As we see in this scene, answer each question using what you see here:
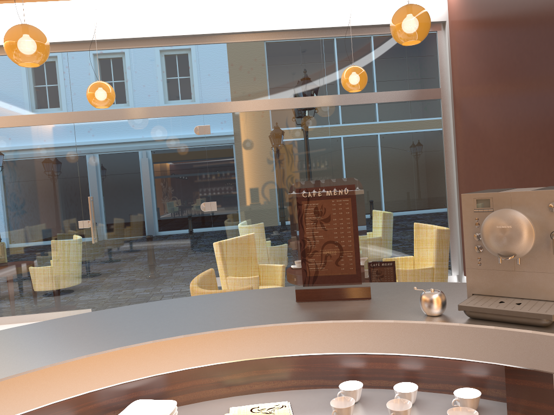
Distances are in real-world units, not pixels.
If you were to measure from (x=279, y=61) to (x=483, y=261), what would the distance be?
17.5 ft

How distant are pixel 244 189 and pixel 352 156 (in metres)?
1.50

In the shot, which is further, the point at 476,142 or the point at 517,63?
the point at 476,142

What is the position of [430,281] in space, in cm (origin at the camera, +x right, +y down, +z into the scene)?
(137, 66, 429)

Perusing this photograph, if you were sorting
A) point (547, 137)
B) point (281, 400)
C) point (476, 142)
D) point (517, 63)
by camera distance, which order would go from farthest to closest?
1. point (476, 142)
2. point (517, 63)
3. point (547, 137)
4. point (281, 400)

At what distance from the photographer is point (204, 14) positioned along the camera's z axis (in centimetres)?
609

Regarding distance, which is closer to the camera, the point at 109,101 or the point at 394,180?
the point at 109,101

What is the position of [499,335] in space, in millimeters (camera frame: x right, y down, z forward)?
(570, 330, 1231)

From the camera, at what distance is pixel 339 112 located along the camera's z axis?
636cm

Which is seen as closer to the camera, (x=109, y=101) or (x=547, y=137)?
(x=547, y=137)

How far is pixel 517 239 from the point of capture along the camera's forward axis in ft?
4.10

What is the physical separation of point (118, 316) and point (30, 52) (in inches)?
98.2

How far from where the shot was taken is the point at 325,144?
20.9 ft

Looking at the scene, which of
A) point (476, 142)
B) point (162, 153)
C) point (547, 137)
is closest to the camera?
point (547, 137)

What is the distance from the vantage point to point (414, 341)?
1.34 meters

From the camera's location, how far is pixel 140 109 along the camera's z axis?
616cm

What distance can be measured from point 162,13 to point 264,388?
5579 millimetres

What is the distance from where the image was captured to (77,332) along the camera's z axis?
1.49 metres

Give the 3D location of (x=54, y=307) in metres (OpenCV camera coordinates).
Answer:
(-2.86, 1.29, 6.18)

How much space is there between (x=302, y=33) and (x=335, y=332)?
5.54 m

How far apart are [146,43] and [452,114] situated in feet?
13.4

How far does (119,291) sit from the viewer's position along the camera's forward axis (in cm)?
624

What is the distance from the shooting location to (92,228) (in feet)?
20.1
